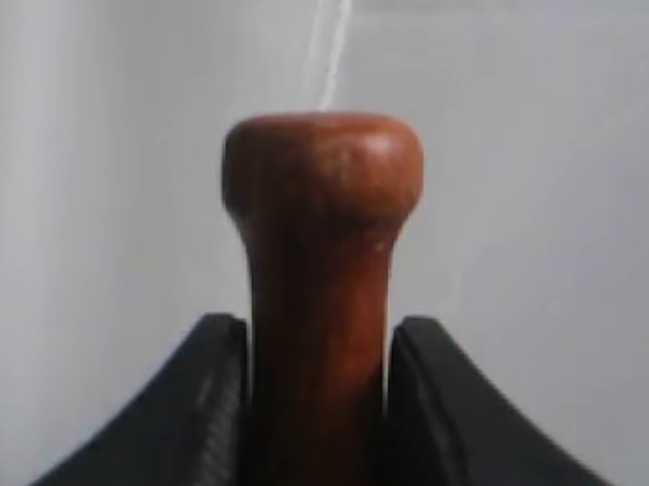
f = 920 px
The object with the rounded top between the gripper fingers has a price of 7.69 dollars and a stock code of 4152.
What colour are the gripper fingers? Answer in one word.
Black
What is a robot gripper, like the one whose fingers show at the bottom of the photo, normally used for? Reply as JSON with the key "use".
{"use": "grasping and holding objects"}
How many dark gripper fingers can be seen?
Two fingers
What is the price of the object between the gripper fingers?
7.69 dollars
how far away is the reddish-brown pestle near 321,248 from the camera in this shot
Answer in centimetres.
10.6 centimeters.
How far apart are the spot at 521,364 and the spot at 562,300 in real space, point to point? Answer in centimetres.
4.5 centimeters.
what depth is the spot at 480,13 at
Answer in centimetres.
51.2 centimeters.
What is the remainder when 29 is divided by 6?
The remainder is 5
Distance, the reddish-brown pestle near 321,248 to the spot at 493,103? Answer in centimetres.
42.9 centimeters.
